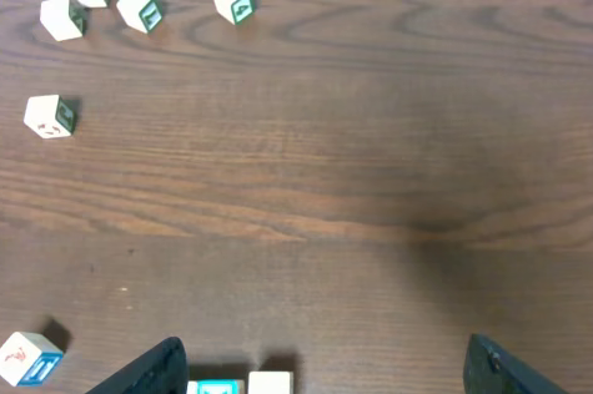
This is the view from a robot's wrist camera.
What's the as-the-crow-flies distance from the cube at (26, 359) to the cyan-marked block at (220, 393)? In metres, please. The distance is about 0.158 m.
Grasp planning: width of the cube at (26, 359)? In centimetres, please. Around 4.3 cm across.
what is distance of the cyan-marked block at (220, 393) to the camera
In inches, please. It's about 11.6 in away.
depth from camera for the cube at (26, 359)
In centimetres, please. Approximately 31.2 cm.
